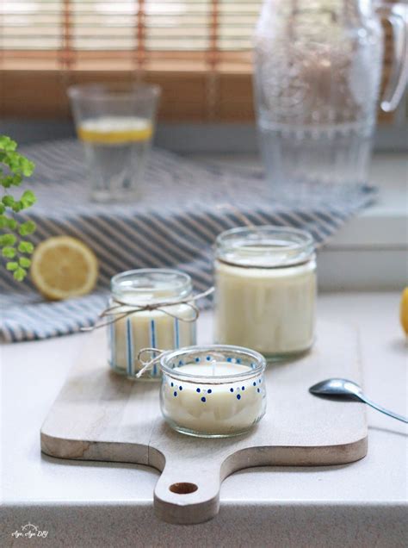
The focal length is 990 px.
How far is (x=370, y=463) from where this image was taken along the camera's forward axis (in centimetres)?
84

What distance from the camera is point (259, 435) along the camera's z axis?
85 cm

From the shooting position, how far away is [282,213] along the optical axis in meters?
1.33

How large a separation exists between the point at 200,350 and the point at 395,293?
49 cm

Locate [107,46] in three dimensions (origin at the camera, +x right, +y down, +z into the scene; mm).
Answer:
(-159, -374, 1631)

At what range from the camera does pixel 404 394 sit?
0.99 metres

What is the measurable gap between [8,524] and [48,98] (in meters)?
0.98

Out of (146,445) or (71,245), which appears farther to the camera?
(71,245)

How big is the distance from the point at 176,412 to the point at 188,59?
91cm

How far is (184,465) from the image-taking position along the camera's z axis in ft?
2.59

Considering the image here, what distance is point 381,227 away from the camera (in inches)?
52.8

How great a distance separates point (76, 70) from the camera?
63.4 inches

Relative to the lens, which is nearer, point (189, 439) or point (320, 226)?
point (189, 439)

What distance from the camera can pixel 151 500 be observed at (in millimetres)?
770

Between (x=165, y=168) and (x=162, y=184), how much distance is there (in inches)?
2.6

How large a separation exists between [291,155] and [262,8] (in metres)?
0.25

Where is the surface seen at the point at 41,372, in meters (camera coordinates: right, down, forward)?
(-0.17, 0.10, 1.06)

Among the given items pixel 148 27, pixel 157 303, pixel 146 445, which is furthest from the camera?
pixel 148 27

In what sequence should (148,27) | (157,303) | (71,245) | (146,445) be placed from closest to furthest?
(146,445), (157,303), (71,245), (148,27)

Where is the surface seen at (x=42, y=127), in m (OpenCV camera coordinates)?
(-0.27, -0.25, 1.67)

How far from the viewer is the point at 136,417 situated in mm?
894

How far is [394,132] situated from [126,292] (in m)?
0.80

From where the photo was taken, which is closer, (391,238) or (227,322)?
(227,322)
